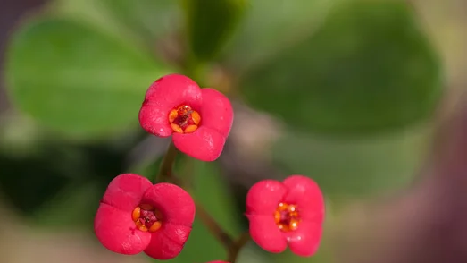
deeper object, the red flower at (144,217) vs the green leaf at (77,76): the green leaf
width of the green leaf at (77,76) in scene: 2 cm
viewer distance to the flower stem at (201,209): 13 cm
